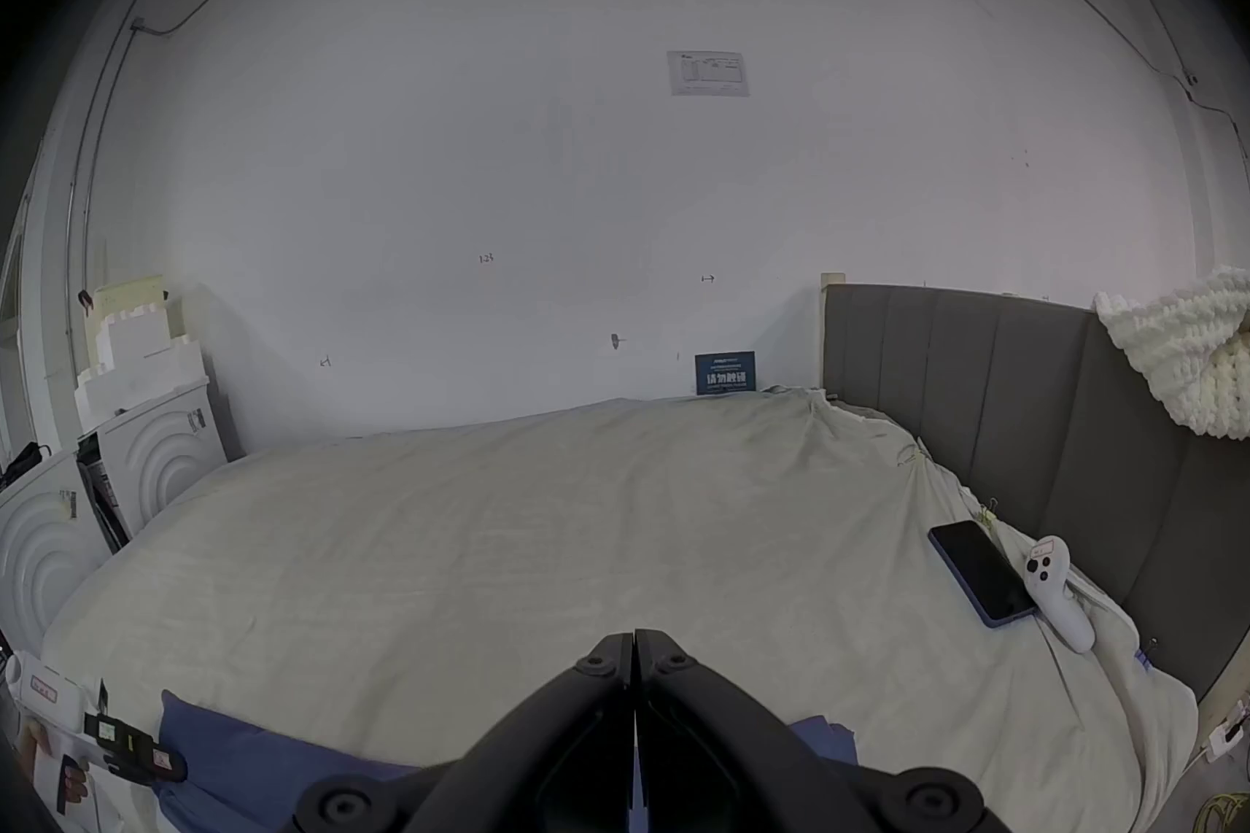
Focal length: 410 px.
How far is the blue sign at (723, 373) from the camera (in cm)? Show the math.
Real span ≈ 17.8 cm
Edges: (695, 375), (755, 371)
Span in pixels = √((755 − 695)² + (375 − 371)²) = 60 px
Distance from the camera = focal length × real span / span in pixels = 410 × 17.8 / 60 = 121.6 cm
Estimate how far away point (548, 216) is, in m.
0.985
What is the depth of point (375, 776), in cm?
22.6
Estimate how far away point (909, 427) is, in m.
0.669
